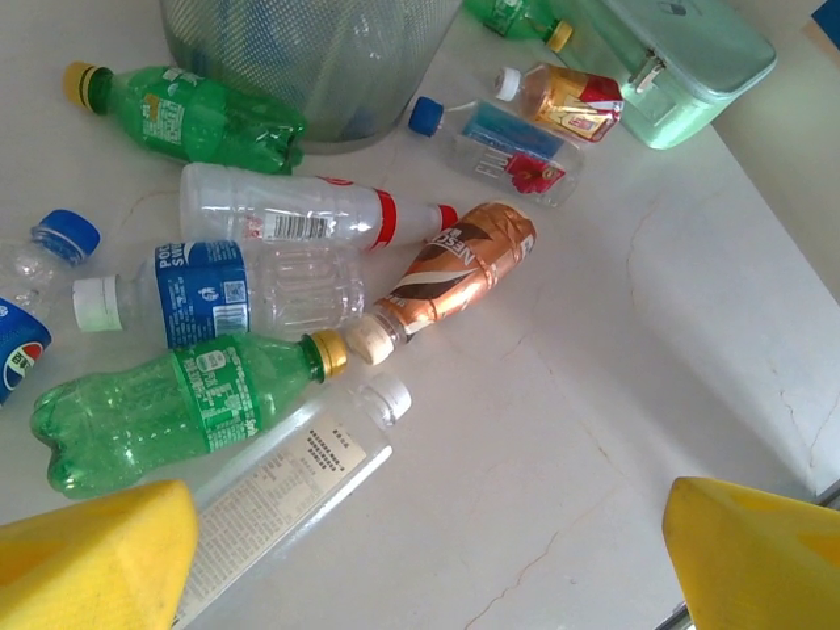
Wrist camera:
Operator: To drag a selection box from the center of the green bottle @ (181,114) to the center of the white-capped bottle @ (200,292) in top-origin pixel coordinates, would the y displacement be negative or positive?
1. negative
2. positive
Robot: 2
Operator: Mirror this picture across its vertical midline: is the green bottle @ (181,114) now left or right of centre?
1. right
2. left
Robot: 1
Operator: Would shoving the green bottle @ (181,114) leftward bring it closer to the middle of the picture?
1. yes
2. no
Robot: 2
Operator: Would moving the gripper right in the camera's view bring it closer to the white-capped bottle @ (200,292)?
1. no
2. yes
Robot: 1
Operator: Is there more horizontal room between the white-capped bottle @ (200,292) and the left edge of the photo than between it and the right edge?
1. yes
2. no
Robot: 2
